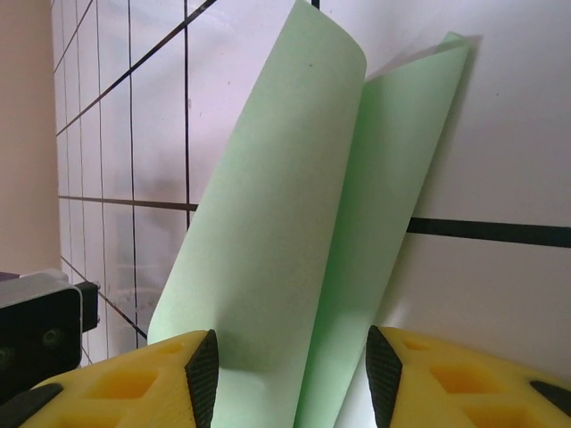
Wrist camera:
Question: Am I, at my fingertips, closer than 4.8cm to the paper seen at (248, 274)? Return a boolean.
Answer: true

